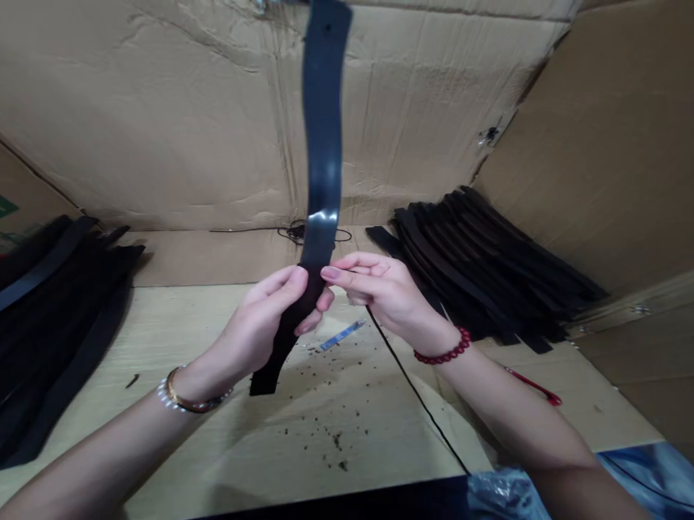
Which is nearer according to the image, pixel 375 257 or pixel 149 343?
pixel 375 257

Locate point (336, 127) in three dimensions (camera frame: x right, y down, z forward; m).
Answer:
(-0.007, -0.121, 0.156)

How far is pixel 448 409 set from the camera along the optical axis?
0.292 meters

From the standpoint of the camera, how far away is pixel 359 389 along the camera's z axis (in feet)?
0.993

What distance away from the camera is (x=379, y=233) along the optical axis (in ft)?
1.952

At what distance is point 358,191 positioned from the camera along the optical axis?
0.528m

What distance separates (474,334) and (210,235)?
61.8 cm

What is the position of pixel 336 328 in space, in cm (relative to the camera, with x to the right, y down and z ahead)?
(-1.9, 15.3, 37.8)

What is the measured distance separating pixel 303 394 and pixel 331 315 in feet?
0.510

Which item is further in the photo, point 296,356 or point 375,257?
point 296,356

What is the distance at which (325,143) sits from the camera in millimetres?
157

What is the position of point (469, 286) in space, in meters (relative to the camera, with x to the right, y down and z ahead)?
(0.201, 0.057, 0.376)

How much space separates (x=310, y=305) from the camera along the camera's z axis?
20.5 centimetres

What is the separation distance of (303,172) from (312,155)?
1.162 feet

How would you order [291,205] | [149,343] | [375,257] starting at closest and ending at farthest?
[375,257]
[149,343]
[291,205]

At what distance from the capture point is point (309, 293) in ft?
0.660

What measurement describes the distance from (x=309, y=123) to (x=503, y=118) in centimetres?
48.0

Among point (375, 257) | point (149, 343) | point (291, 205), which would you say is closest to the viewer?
point (375, 257)

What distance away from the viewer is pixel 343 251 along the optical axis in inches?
21.30

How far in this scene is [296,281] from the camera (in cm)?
17.8

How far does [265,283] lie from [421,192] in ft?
1.720

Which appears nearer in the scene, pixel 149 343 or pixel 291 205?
pixel 149 343

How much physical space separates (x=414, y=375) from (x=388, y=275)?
0.234m
